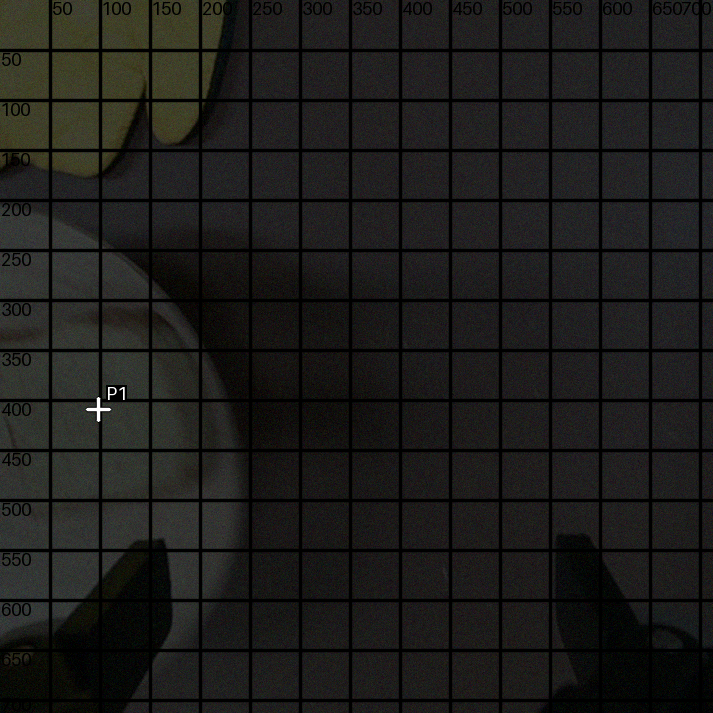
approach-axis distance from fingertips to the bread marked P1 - 19.3 centimetres
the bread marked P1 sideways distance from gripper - 15.6 centimetres left
